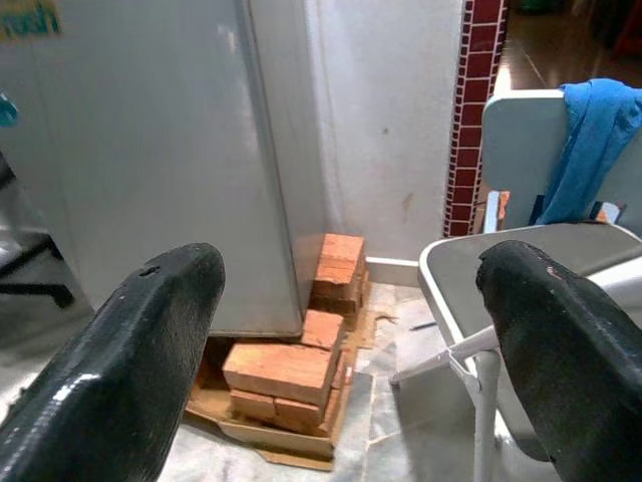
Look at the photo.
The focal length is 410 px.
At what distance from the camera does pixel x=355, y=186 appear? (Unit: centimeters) approx. 104.1 centimeters
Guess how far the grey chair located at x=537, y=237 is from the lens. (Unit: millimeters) approx. 684 millimeters
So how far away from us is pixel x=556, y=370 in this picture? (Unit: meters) approx. 0.071 meters
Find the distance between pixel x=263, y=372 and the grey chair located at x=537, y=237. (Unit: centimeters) approx. 55.3 centimeters
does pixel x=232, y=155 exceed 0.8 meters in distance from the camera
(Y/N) N
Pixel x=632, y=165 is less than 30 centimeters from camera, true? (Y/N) N
